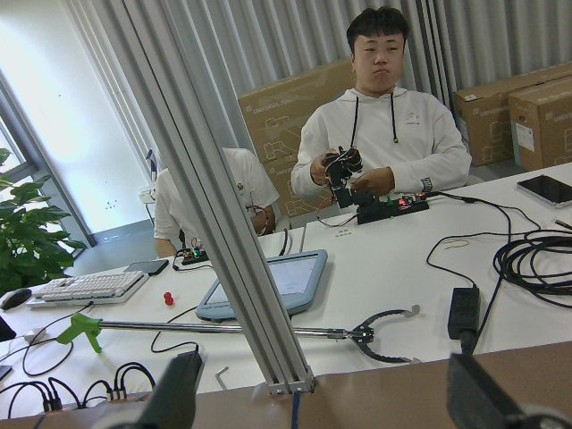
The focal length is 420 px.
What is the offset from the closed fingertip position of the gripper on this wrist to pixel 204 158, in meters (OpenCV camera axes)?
(-0.104, -0.119, 0.299)

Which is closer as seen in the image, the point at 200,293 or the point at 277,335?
the point at 277,335

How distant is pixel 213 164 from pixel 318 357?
0.46m

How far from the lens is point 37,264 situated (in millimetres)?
2634

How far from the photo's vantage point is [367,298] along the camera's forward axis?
0.87 metres

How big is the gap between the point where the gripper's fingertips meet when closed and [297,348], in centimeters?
42.9

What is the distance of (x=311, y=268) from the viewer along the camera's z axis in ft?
3.20

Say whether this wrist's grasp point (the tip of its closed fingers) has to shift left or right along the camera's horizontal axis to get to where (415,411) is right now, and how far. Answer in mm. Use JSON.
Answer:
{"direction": "right", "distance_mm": 148}

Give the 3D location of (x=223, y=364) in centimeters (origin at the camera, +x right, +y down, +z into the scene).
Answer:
(-12.6, 29.5, 82.0)

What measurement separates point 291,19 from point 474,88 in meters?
1.43

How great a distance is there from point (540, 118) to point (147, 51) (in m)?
2.52

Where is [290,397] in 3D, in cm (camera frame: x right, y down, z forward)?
(0.3, 26.2, 59.5)

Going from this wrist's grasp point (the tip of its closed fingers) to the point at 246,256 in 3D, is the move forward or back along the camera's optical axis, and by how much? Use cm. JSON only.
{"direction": "forward", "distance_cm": 34.6}

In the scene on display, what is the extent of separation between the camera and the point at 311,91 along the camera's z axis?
111.17 inches

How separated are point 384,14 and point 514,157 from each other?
6.643 ft

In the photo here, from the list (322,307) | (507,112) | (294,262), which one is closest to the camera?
(322,307)

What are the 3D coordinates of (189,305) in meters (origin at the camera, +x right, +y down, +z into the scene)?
(-0.249, 0.230, 1.056)

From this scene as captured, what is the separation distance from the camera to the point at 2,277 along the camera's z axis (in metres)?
2.50

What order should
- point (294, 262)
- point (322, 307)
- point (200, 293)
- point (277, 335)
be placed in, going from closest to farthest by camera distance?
point (277, 335)
point (322, 307)
point (294, 262)
point (200, 293)

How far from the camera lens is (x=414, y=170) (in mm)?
1326

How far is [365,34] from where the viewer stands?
1.32m

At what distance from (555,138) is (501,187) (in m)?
1.66

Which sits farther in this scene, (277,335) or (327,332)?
(327,332)

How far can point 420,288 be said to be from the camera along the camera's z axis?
843mm

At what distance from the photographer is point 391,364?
689 millimetres

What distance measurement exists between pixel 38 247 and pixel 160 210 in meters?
1.54

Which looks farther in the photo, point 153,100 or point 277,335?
point 277,335
